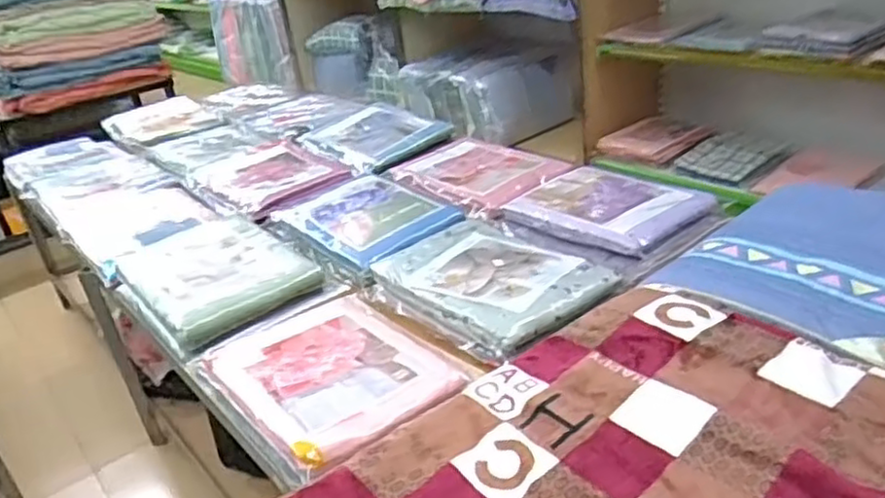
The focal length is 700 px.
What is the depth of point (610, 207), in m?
1.403
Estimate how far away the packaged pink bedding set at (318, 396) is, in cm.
106.5
